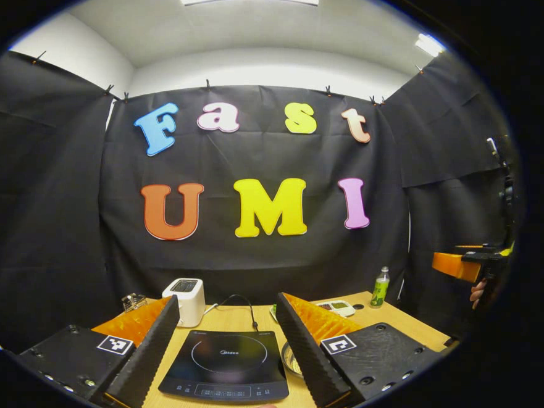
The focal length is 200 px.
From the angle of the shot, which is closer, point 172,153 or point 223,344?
point 223,344

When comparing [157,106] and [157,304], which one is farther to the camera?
[157,106]

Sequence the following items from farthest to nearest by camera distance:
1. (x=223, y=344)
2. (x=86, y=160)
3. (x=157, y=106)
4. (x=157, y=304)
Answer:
(x=157, y=106) → (x=86, y=160) → (x=223, y=344) → (x=157, y=304)

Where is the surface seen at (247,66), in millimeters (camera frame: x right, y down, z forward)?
(-139, -1449, 1407)

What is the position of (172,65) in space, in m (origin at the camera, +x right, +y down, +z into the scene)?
(-0.933, -1.716, 1.400)

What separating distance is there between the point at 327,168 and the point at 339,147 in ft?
0.559

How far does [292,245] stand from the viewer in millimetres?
905

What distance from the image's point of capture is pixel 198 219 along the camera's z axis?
84.7 cm

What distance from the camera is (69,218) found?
0.503 metres

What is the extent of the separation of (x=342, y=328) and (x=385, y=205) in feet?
3.496

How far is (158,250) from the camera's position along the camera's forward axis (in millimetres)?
771

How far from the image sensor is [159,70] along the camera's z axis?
53.73 inches

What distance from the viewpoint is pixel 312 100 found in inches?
42.02

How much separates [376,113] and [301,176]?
0.840 metres

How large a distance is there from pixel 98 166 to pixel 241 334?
108.4 centimetres

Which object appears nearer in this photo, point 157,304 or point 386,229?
point 157,304

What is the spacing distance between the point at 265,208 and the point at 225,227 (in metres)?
0.210

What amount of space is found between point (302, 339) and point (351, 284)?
963mm

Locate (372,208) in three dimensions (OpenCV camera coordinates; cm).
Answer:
(55.2, 2.5, 97.5)

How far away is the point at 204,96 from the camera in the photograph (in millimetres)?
968

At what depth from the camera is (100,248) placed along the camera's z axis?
2.143 feet

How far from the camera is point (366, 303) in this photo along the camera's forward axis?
0.681m

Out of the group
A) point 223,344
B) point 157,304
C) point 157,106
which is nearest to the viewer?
point 157,304
